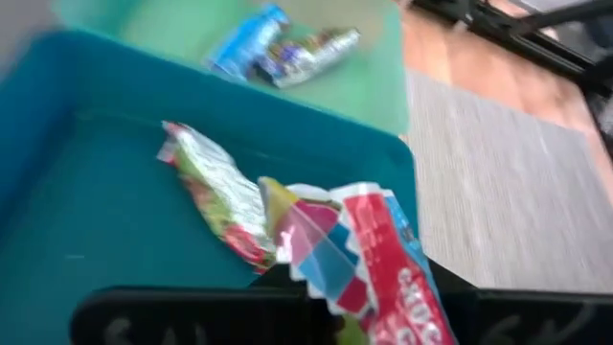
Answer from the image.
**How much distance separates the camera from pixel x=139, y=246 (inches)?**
8.0 inches

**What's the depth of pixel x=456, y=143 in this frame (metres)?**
0.373 metres

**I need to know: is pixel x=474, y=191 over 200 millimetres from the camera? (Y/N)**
Y

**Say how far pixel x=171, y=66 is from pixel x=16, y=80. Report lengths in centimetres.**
7.8 centimetres

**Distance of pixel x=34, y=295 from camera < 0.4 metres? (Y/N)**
Y

